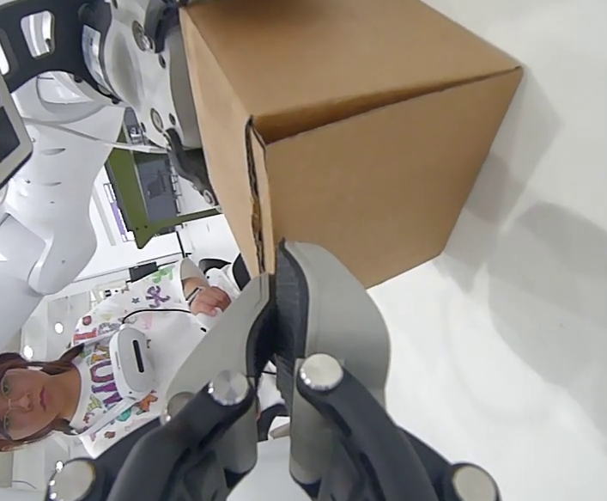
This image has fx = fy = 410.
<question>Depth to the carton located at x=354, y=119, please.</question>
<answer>around 103 mm</answer>
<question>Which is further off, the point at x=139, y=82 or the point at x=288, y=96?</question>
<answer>the point at x=139, y=82</answer>
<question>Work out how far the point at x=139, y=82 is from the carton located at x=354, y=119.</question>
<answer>around 143 mm</answer>
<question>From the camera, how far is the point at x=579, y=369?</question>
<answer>around 122 mm</answer>
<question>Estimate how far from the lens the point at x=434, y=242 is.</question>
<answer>around 163 mm</answer>
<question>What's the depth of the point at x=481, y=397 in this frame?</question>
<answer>around 177 mm</answer>
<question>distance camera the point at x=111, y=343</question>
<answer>around 878 mm</answer>
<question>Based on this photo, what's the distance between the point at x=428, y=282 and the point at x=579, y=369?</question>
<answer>around 78 mm</answer>
